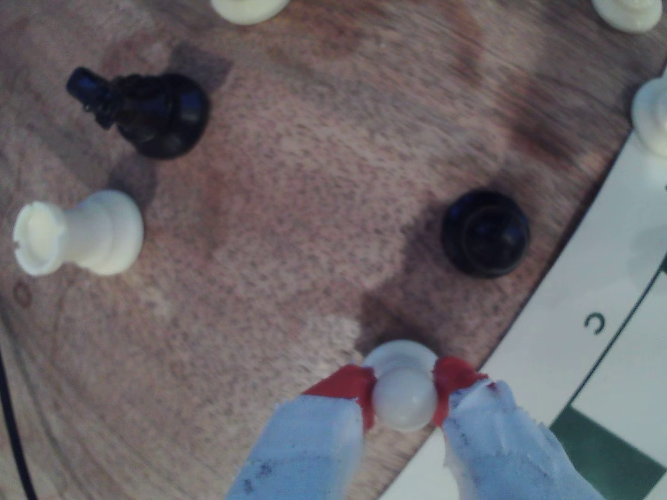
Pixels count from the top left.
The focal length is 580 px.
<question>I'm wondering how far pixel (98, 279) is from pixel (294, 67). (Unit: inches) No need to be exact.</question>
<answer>3 inches</answer>
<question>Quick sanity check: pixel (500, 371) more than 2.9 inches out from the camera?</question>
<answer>yes</answer>
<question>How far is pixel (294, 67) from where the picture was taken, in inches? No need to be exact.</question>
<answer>5 inches</answer>
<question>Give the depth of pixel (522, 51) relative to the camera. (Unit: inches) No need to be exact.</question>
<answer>4 inches</answer>
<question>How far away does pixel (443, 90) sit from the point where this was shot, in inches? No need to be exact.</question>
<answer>5 inches</answer>
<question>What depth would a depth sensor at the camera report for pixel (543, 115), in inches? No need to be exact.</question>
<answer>4 inches</answer>
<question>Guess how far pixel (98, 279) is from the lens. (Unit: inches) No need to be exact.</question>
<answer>5 inches</answer>
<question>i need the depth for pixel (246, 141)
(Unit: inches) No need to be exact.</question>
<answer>5 inches</answer>
